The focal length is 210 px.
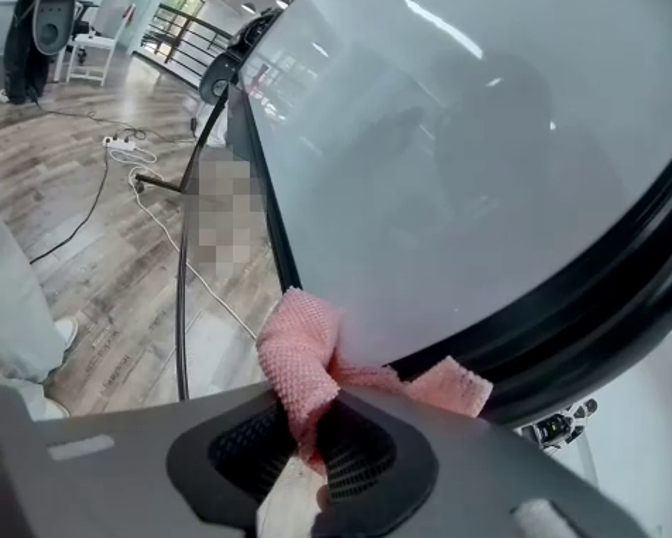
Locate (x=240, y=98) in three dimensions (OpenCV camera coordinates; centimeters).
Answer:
(-21.6, -41.5, 40.3)

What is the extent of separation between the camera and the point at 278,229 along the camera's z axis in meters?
0.195

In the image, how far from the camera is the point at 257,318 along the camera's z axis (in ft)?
3.527

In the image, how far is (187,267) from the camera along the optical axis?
36.73 inches

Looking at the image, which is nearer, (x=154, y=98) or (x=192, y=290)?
(x=192, y=290)

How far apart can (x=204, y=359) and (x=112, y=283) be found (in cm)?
52.5

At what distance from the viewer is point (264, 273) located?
4.283ft

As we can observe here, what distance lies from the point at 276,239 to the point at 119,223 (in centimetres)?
118.7

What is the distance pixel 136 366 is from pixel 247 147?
34.07 inches

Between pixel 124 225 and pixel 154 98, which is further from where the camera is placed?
pixel 154 98

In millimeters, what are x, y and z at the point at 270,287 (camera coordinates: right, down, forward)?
(-403, 113, 1272)

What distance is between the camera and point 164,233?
0.931 meters

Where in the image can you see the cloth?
(304,348)

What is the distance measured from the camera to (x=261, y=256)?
1.371m

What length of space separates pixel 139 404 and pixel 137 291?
1.549ft

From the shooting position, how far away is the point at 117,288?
0.627 meters

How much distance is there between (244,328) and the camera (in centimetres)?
99.0

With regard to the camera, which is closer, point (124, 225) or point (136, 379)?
point (136, 379)
